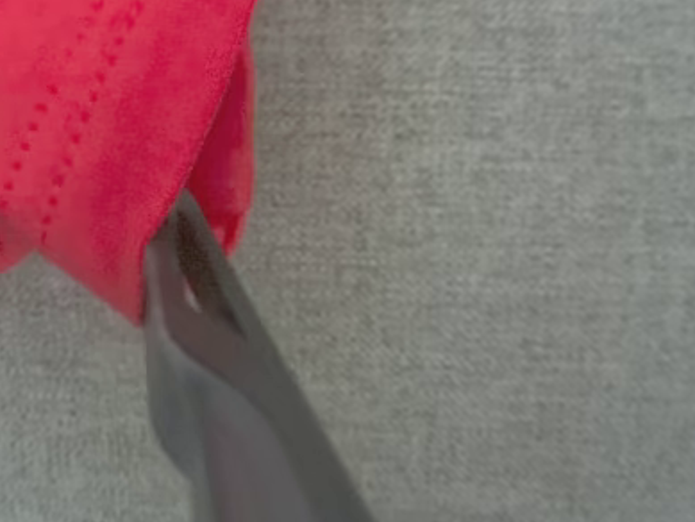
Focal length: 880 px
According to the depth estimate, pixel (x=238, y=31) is 0.10 m from the camera.
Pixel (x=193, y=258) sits 0.09 m from the camera.
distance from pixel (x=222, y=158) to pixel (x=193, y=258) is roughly 0.02 m
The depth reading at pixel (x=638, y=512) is 0.13 m.
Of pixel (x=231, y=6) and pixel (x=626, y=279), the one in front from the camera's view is pixel (x=231, y=6).
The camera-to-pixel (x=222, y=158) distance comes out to 0.10 m.
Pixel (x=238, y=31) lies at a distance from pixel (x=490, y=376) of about 0.05 m.
